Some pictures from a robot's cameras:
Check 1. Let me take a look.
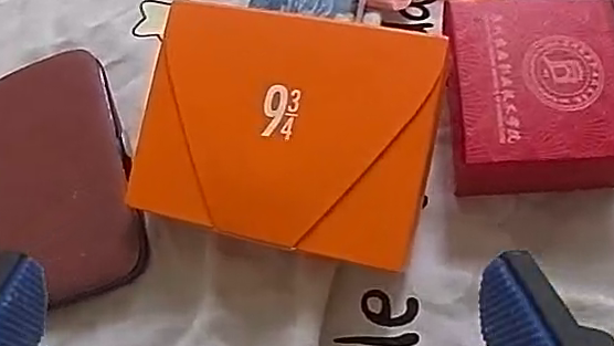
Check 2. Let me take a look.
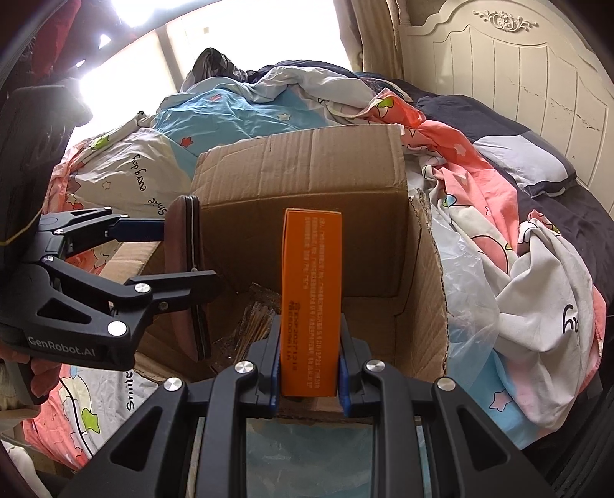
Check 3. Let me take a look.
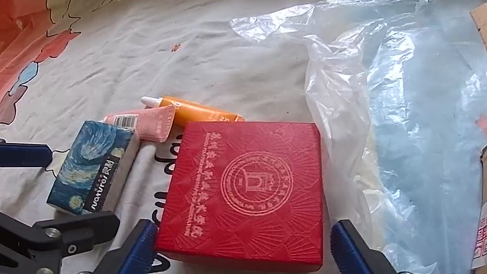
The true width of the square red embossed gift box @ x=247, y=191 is 6.8 cm.
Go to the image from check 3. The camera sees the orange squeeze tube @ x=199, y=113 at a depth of 17.1 cm.
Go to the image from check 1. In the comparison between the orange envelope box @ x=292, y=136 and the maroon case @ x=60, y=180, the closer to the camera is the orange envelope box.
